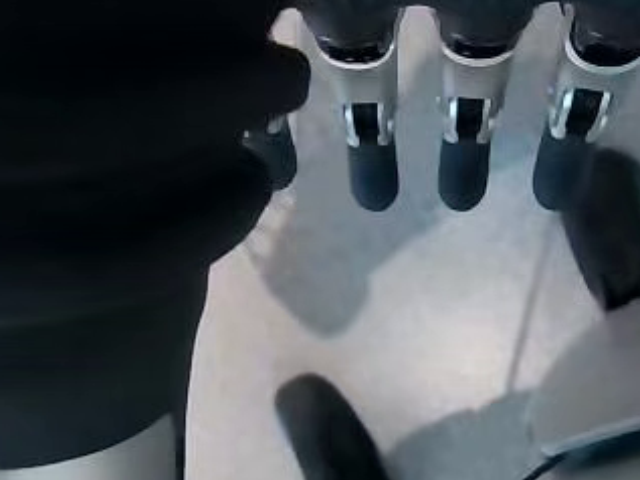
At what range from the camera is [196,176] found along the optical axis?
0.073 m

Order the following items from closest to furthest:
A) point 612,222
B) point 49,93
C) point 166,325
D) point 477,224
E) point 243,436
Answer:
point 49,93
point 166,325
point 612,222
point 477,224
point 243,436

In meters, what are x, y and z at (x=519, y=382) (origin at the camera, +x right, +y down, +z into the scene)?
(0.164, 0.117, 0.505)

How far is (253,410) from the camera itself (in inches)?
24.43

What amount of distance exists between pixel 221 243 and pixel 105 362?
21mm

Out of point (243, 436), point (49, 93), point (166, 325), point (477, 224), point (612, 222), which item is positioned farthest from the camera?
point (243, 436)

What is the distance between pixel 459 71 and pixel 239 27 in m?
0.104

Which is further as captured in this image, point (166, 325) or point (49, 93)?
point (166, 325)

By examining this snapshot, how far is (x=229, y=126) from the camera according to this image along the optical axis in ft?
0.233

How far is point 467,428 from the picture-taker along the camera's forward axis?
52.2cm

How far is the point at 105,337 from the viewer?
0.257ft

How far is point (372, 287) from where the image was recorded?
566 millimetres

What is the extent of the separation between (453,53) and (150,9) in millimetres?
108

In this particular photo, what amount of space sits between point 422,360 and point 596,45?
44.3 cm

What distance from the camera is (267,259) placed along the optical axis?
617 mm

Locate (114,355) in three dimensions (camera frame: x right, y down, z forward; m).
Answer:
(-0.025, 0.014, 0.080)

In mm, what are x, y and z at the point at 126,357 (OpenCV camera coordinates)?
(-24, 15, 81)

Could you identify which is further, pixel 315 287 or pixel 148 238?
pixel 315 287

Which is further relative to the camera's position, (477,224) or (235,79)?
(477,224)

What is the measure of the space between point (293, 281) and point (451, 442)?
8.13 inches

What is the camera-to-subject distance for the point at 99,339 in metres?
0.078

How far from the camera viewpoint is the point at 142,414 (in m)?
0.089

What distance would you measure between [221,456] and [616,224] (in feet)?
1.420
